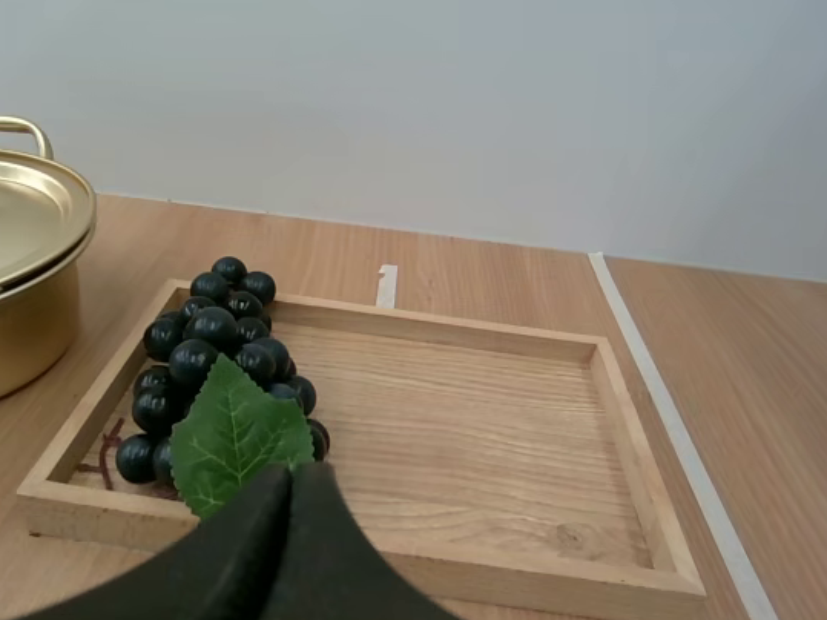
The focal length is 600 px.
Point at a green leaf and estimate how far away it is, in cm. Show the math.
Location: (240, 428)
Endpoints: (171, 458), (278, 401)
Size in pixels = sqrt((278 - 171)^2 + (458 - 401)^2) = 121 px
Real size ≈ 4.3 cm
Distance = focal length * real size / size in pixels = 600 * 4.3 / 121 = 21.3 cm
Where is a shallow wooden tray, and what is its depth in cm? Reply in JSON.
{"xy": [491, 458], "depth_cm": 28.3}
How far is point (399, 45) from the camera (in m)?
0.406
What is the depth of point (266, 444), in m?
0.225
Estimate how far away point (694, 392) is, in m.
0.350
